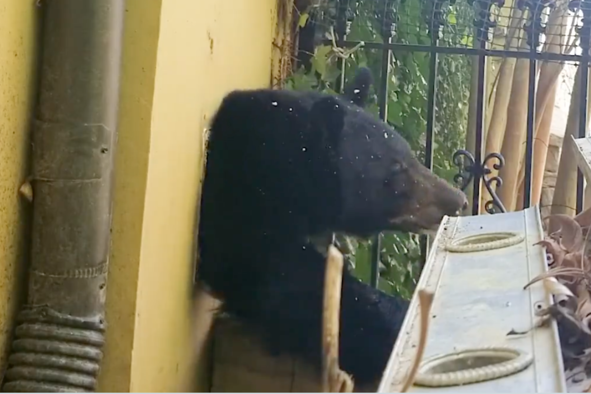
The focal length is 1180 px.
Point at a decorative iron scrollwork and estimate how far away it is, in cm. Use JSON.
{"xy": [479, 173], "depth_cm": 358.9}
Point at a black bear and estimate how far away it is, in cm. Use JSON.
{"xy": [301, 201], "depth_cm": 287.7}
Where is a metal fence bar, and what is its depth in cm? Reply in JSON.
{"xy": [531, 101], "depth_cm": 357.5}
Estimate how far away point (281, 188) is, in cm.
286.0
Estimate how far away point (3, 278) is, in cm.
221.0
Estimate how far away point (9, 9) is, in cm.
217.8
